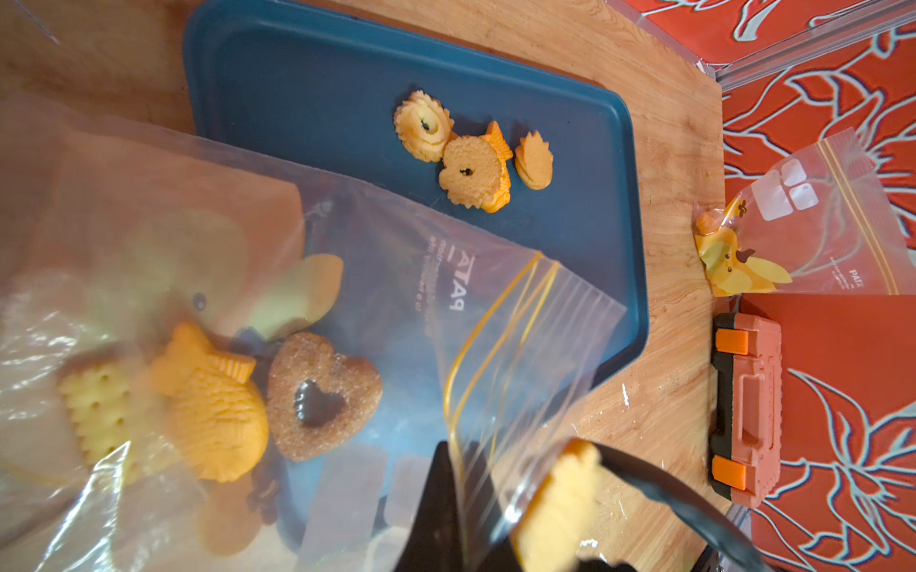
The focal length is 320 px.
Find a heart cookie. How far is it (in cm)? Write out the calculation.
Position in the image: (323, 396)
Edges: (268, 379), (363, 428)
Apparent size = √((363 − 268)² + (428 − 379)²) = 107 px
Physical size ≈ 4.9 cm
Depth = focal length × physical size / apparent size = 320 × 4.9 / 107 = 14.7 cm
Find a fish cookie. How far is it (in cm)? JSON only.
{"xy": [213, 396], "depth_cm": 12.8}
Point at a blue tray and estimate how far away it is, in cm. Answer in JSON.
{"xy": [306, 98], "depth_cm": 16.9}
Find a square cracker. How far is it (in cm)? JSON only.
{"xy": [98, 411], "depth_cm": 11.5}
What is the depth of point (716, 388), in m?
0.540
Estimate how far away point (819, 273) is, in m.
0.393
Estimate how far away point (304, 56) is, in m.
0.169
